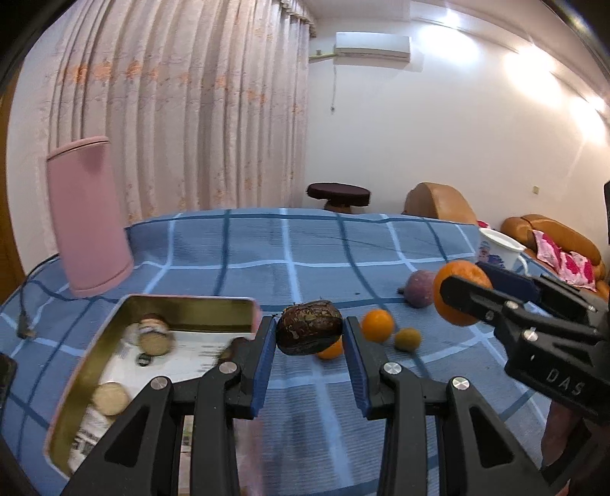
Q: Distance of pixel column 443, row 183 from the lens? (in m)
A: Around 2.161 meters.
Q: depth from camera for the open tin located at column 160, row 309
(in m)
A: The open tin located at column 160, row 309 sits about 0.207 meters away.
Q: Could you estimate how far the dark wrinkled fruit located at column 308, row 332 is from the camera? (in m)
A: Approximately 0.112 meters.
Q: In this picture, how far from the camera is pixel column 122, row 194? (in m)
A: Around 0.749 meters.
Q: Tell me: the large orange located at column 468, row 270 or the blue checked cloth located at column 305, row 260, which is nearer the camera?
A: The large orange sits closer.
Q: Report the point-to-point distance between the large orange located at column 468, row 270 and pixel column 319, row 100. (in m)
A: I'd say 2.724 meters.
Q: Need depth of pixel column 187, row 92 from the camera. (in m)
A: It's roughly 0.882 meters from the lens.
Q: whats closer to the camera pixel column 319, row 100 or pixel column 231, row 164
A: pixel column 231, row 164
